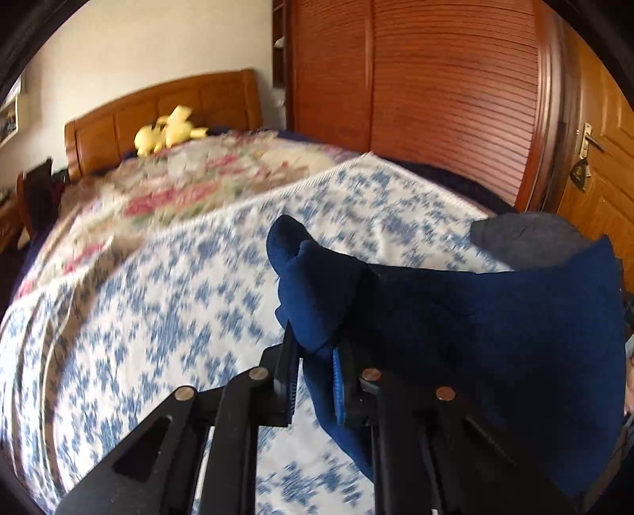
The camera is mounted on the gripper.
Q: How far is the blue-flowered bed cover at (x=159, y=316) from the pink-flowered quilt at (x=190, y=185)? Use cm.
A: I get 61.4 centimetres.
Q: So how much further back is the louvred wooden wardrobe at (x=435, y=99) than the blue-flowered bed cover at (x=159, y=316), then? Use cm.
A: The louvred wooden wardrobe at (x=435, y=99) sits 28.2 centimetres further back.
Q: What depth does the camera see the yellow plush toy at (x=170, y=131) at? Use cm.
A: Estimated at 108.5 centimetres.
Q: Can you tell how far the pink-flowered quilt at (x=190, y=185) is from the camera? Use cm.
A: It's 76.1 centimetres away.
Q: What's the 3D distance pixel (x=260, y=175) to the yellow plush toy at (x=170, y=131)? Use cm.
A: It's about 89.0 centimetres.
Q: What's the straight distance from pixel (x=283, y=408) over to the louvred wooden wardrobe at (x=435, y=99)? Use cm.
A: Straight line: 88.7 centimetres.
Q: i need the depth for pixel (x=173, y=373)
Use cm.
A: Pixel (x=173, y=373) sits about 24.3 centimetres away.
